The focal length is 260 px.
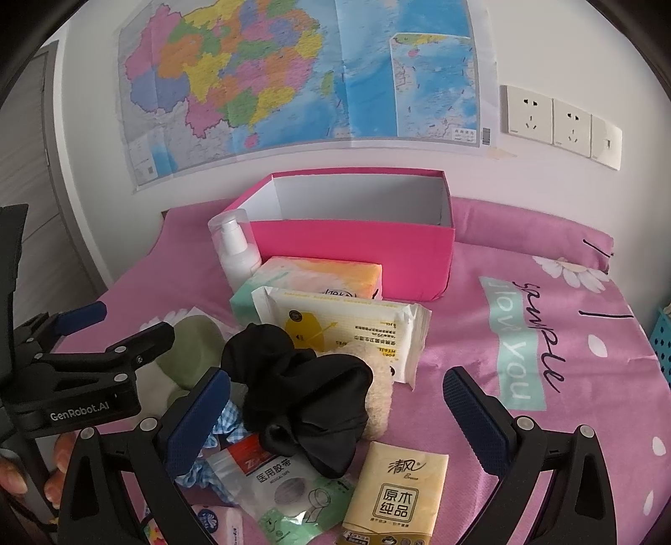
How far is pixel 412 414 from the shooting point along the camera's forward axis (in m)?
0.180

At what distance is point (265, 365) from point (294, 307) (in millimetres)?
57

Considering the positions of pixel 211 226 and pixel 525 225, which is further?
pixel 525 225

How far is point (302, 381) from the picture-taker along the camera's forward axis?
12.3cm

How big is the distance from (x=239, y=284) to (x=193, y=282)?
0.149m

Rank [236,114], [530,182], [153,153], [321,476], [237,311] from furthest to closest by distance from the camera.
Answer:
[153,153] → [236,114] → [530,182] → [237,311] → [321,476]

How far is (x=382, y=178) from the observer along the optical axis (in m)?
0.359

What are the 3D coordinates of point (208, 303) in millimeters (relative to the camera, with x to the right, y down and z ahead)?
(-172, 12, 315)

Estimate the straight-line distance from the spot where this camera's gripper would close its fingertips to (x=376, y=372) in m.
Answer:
0.039

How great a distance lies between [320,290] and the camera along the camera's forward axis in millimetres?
221

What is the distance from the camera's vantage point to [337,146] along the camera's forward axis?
39.2cm

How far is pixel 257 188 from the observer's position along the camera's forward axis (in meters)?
0.383

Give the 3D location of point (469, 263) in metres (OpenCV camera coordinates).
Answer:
(0.182, -0.043, 0.321)

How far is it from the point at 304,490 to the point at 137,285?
45.3 centimetres

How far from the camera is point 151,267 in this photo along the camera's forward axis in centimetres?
42.0

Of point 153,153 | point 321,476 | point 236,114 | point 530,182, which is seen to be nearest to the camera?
point 321,476

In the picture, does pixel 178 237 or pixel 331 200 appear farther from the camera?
pixel 178 237

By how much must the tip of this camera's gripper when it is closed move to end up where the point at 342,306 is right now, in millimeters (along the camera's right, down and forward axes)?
(2, -28, 48)

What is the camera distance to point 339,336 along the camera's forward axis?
0.189m

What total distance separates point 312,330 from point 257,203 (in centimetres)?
28.3

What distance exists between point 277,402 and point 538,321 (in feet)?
0.899

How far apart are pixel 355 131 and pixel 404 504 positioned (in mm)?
466

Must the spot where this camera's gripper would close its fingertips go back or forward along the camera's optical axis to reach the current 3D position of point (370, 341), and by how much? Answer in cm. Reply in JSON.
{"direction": "forward", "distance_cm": 5.4}

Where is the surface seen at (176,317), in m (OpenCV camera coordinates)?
(-0.217, 0.032, 0.300)

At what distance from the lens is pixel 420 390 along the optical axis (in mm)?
196

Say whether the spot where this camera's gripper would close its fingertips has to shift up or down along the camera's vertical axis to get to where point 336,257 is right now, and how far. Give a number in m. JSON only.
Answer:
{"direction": "up", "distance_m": 0.074}

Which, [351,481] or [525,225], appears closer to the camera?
[351,481]
